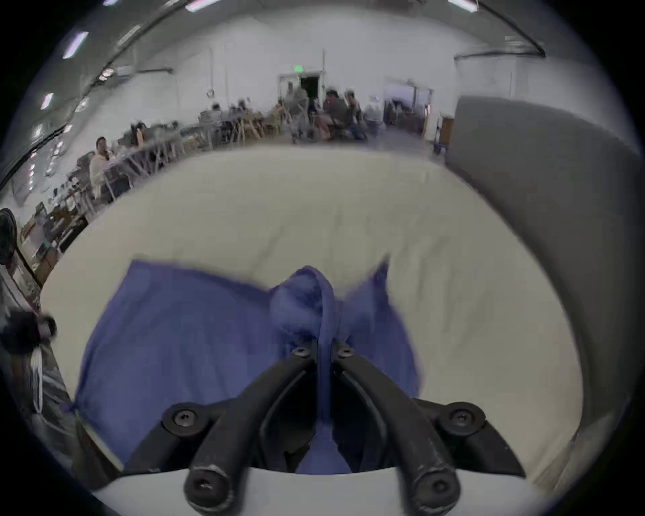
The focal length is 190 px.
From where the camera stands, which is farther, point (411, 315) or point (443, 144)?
point (443, 144)

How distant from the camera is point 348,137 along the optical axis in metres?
3.896

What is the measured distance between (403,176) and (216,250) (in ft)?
2.314

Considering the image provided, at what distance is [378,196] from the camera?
517mm

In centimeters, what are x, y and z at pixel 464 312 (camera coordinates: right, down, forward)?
(22.2, 8.5, 23.6)

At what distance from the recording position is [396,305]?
25.4cm

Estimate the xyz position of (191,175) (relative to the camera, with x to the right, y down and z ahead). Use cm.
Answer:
(-63.3, -40.2, 72.7)

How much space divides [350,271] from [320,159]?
692 millimetres

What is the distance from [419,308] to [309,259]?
0.628 feet

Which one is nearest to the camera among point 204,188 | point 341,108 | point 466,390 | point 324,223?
point 466,390

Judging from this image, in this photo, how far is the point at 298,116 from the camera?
285.6 centimetres

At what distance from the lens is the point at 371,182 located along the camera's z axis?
59.6 cm

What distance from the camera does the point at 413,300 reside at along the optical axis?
0.258 meters

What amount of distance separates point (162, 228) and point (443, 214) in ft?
2.573

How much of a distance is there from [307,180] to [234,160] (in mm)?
558

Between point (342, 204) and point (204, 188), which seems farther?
point (204, 188)

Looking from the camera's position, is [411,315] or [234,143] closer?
[411,315]

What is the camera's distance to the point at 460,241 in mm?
371

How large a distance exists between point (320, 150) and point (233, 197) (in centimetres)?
65.2

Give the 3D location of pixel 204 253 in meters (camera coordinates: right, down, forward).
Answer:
(-0.232, -0.009, 0.328)

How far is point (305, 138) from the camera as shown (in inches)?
137.02

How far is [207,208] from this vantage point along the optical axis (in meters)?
0.463

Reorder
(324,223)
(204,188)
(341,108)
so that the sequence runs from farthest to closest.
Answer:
1. (341,108)
2. (204,188)
3. (324,223)
